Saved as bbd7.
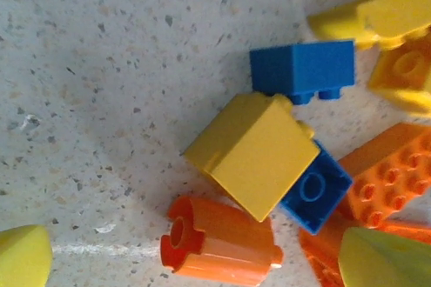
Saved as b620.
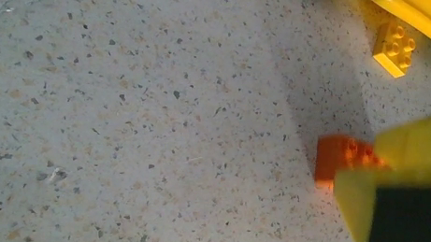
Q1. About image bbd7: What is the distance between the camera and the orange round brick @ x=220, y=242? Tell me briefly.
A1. 5.1 inches from the camera.

